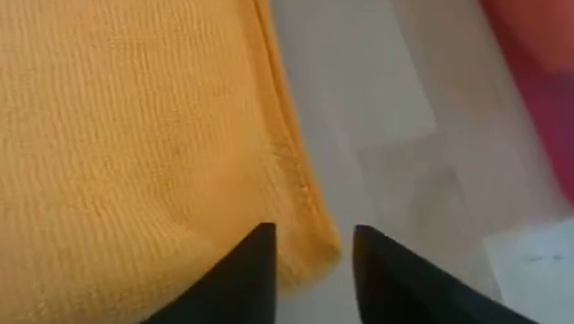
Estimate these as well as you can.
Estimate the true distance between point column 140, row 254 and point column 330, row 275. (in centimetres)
They're about 6.6cm apart.
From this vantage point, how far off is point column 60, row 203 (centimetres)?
Its depth is about 11.5cm.
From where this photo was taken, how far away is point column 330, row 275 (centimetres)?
Estimated at 15.0cm.
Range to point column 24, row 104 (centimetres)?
12.0cm or so.
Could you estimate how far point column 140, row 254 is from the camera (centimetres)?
11.8cm, roughly.
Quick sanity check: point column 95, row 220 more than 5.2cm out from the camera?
Yes
